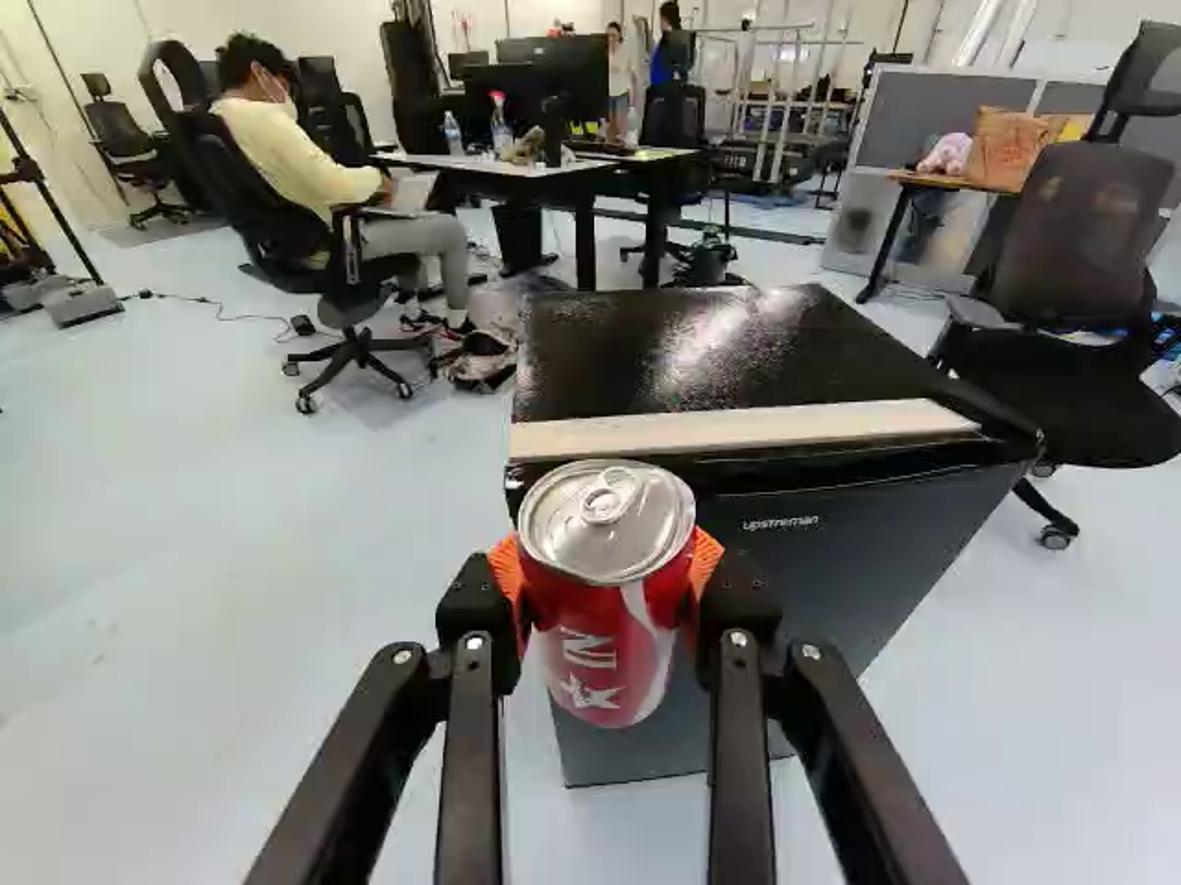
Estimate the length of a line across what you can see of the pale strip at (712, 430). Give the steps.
True size ≈ 42.2 cm
Endpoints: (510, 443), (964, 416)
Apparent size = √((964 − 510)² + (443 − 416)²) = 455 px
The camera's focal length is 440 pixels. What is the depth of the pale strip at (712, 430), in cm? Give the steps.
Depth = focal length × true size / apparent size = 440 × 42.2 / 455 = 40.8 cm
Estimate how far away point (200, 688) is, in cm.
97.8
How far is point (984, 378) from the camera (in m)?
1.155
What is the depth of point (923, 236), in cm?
291.4
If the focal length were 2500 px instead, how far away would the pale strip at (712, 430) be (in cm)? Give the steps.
Depth = focal length × true size / apparent size = 2500 × 42.2 / 455 = 231.9 cm
